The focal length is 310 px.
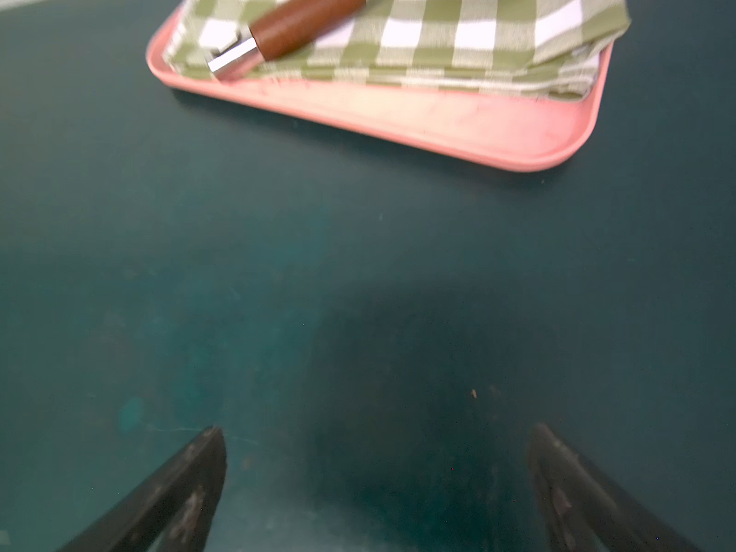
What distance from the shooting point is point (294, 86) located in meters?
0.219

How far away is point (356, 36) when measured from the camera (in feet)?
0.719

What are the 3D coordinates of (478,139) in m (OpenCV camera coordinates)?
(0.064, -0.074, 0.177)

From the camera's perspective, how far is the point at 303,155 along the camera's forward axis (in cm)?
20.6

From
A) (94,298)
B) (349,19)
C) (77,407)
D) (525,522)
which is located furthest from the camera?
(349,19)

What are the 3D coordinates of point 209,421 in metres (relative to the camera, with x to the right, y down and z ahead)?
(-0.076, 0.065, 0.150)

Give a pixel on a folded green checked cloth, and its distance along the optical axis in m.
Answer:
[469, 33], 0.206 m

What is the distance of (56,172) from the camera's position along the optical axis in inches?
9.16

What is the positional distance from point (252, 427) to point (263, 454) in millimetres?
12

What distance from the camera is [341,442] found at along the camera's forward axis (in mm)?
139

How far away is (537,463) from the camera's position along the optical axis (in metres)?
0.092

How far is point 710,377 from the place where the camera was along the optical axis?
128mm

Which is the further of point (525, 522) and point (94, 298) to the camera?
point (94, 298)

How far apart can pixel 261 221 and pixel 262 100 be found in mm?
83

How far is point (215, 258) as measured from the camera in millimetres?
185

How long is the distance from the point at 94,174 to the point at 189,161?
0.076 metres

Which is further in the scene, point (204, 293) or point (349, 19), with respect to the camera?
point (349, 19)

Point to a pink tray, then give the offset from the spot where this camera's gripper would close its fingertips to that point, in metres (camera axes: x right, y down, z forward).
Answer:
(445, 123), offset (0.041, -0.135, 0.090)

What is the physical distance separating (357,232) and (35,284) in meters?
0.207
